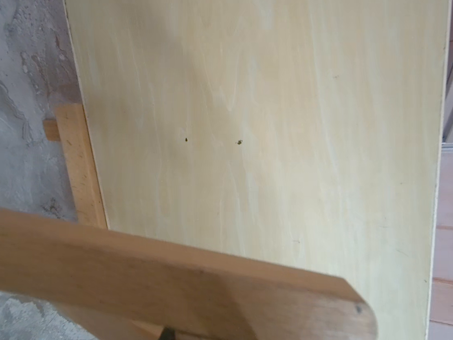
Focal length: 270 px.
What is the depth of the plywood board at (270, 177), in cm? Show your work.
Physical span ≈ 29.4 cm
Opposite edges: (99, 177), (436, 177)
Span in pixels = 436 − 99 = 337 px
Depth = focal length × physical span ÷ span in pixels = 270 × 29.4 ÷ 337 = 23.6 cm
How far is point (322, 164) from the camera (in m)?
0.233
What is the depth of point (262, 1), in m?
0.210
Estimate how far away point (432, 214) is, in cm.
23.2
